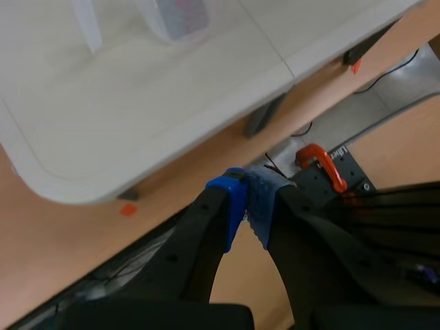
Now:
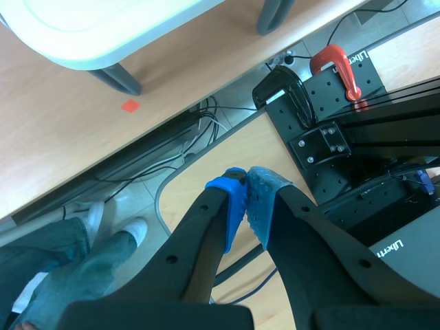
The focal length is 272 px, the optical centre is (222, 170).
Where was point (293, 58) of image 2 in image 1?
hidden
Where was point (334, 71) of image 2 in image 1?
[318, 166]
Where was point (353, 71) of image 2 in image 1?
[336, 166]
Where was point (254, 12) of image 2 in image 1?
[240, 118]
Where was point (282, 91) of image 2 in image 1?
hidden
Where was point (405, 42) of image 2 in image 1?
[378, 135]
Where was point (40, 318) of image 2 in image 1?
out of view
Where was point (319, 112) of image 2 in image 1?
hidden
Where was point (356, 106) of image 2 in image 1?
[343, 203]
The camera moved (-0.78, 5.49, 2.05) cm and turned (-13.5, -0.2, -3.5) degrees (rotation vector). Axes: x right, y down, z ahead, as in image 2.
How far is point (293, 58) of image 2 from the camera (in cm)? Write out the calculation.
In image 1: hidden, so can't triangulate
Estimated depth: about 119.2 cm
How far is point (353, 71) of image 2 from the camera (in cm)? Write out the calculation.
In image 1: (336, 166)
Lens distortion: small
Corrected for the turn = (336, 166) rotated by (13.5, 0.2, 3.5) degrees = (342, 108)
Shift in y = 108 - 71 = 37 px
Pixels from centre = 108 - 170 = -62 px
Depth = (focal length * move down - pixels from centre * move ahead) / shift = (272 * 5.49 - (-62) * 2.05) / 37 = (1493.28 - (-127.1)) / 37 = 1620.38 / 37 = 43.8 cm
